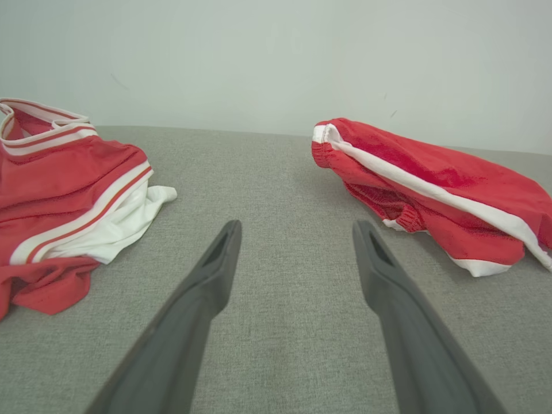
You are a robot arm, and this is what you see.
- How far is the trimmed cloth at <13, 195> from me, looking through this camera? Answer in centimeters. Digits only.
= 22.0
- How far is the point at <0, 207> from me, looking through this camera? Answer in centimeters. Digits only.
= 21.4
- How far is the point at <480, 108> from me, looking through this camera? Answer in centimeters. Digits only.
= 61.3
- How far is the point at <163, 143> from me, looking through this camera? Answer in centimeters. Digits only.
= 39.0
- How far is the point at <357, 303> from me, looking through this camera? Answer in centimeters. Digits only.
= 22.3
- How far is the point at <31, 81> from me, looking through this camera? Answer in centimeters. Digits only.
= 53.0
